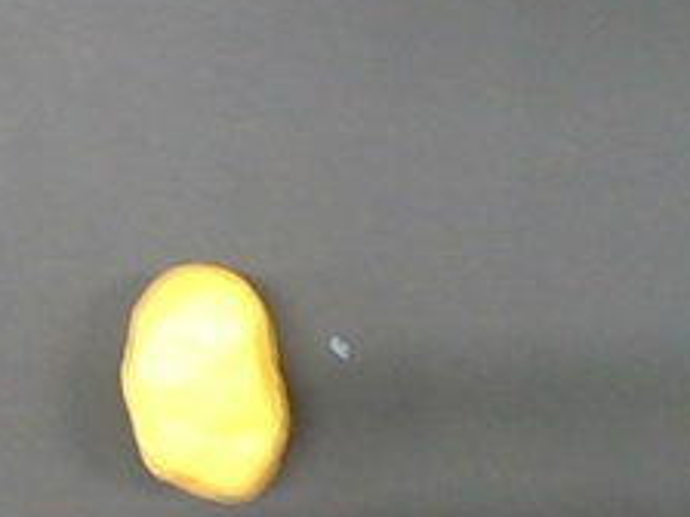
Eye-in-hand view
Q: Am I right that the potato is wider than 4 centimeters? Write 1 for yes and 0 for no.
A: 1
Q: Distance of the potato from the lens? Tell me briefly.
A: The depth is 45.5 centimeters.
Q: Longest side of the potato — how long? Tell me briefly.
A: I'd say 9.5 centimeters.
